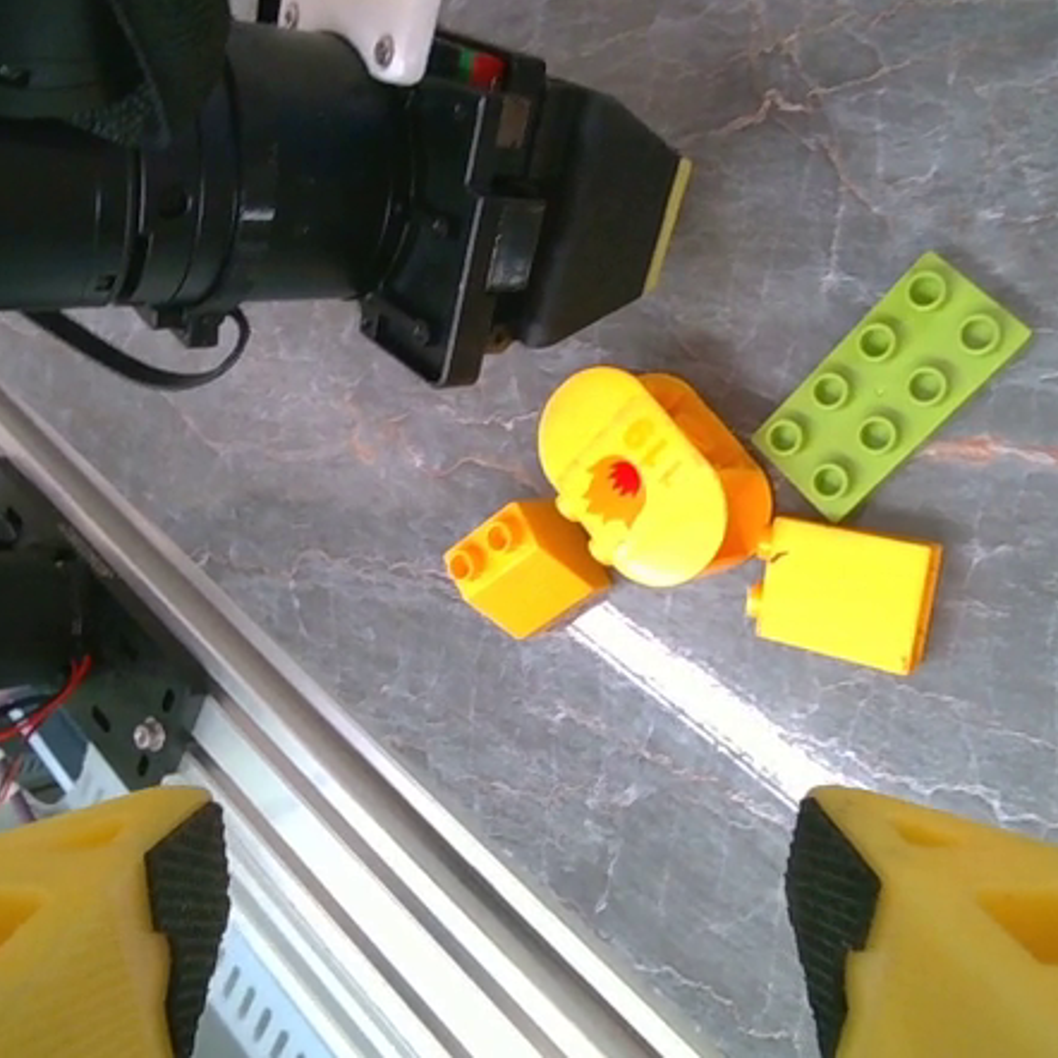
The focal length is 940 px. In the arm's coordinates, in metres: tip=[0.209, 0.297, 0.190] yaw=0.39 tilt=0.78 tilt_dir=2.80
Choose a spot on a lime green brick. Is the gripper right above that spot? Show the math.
Lime green brick: at (937, 338)
Spot straight below the gripper: (900, 642)
Offset right in the image: about 0.008 m
Offset up in the image: about 0.072 m
Image right, in the arm's axes = (cos(yaw), sin(yaw)) = (cos(0.39), sin(0.39)) = (0.925, 0.380)
Image up, in the arm's axes = (-sin(yaw), cos(yaw)) = (-0.380, 0.925)
Move = offset right * image right + offset up * image up = 0.008 * (0.925, 0.380) + 0.072 * (-0.380, 0.925) = (-0.020, 0.070) m
Target = tip + move = (0.209, 0.297) + (-0.020, 0.070) = (0.189, 0.367) m
Distance to move = sqrt((-0.020)^2 + 0.070^2) = 0.073 m
Lined up (within 0.02 m)? 0.073 >= 0.02, so no
